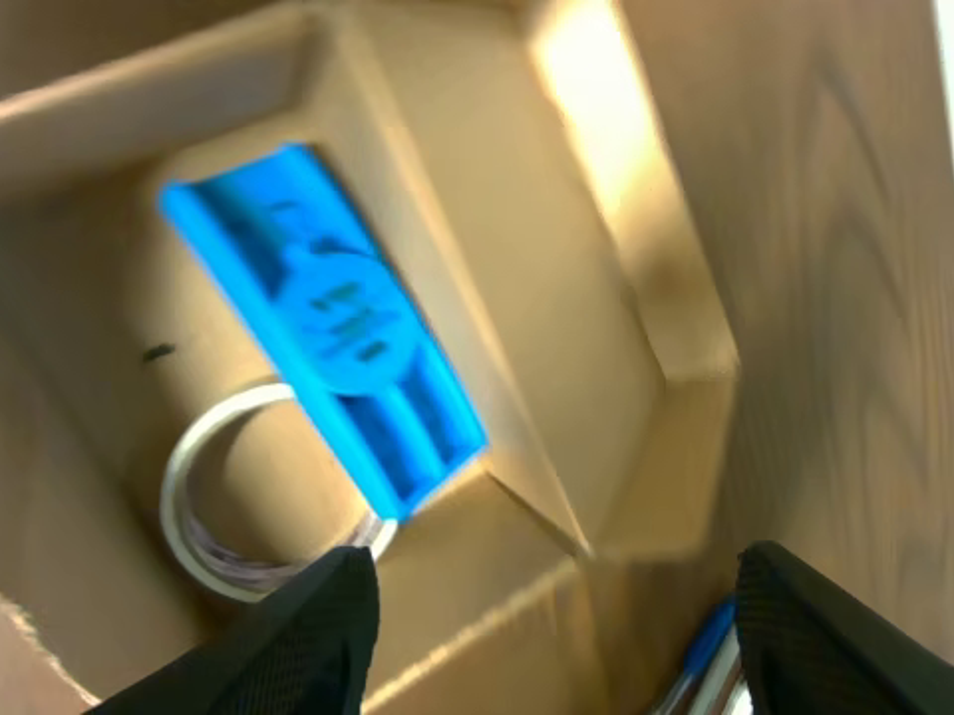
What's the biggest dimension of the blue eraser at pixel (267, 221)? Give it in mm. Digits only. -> 140
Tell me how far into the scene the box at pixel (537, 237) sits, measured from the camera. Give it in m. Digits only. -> 0.256
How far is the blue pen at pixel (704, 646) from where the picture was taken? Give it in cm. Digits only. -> 37.7
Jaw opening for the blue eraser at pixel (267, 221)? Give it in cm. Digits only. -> 5.3
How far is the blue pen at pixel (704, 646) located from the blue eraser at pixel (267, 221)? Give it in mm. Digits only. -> 326
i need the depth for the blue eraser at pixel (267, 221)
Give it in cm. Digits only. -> 23.4
